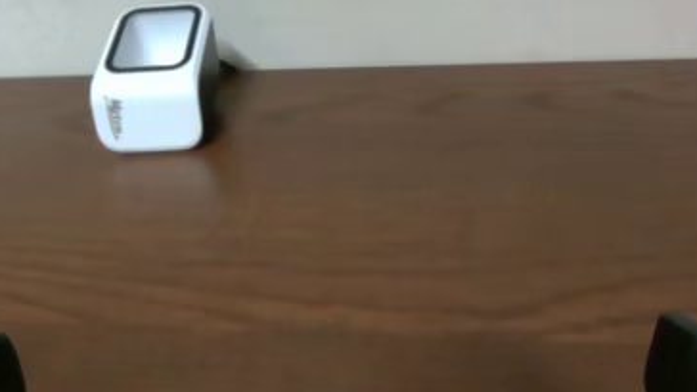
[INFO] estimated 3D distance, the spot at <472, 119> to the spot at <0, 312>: 35.8 cm
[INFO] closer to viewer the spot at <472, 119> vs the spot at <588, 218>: the spot at <588, 218>
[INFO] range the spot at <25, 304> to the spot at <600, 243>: 33.5 cm
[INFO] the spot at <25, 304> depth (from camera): 35.6 cm
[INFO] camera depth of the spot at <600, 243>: 36.7 cm
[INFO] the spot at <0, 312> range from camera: 35.3 cm
